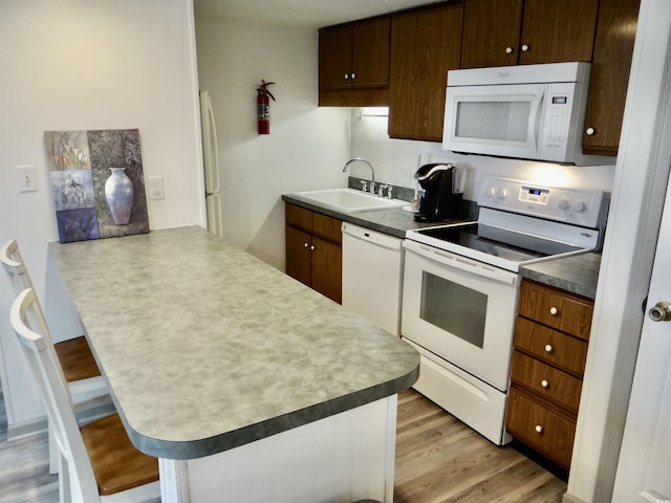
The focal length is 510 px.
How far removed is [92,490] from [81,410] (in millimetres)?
953

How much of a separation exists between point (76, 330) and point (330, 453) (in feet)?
6.19

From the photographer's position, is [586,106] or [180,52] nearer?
[586,106]

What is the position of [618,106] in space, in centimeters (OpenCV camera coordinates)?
(117, -60, 210)

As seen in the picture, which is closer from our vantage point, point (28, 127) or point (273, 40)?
point (28, 127)

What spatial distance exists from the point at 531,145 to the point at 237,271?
1.48 metres

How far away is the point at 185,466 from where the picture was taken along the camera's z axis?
1.09 m

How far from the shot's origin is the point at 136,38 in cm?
253

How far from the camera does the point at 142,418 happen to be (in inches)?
42.3

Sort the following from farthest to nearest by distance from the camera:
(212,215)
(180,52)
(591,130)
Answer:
(212,215) > (180,52) > (591,130)

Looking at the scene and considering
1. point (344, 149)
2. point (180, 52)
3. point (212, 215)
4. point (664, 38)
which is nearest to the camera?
point (664, 38)

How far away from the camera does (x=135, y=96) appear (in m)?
2.60

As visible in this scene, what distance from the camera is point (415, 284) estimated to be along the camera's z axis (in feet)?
9.25

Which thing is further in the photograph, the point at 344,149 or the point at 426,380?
the point at 344,149

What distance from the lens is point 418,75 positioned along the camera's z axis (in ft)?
10.0

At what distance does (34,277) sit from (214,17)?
6.93 ft

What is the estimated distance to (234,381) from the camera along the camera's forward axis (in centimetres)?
122

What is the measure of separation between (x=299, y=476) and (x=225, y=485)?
19 cm

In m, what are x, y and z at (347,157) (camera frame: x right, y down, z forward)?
(0.10, -0.80, 4.32)

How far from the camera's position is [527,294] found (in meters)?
2.21

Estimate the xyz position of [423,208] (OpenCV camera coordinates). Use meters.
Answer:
(0.55, -0.27, 3.15)

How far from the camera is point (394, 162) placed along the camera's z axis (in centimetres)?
383

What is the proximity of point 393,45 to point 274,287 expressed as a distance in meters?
2.07
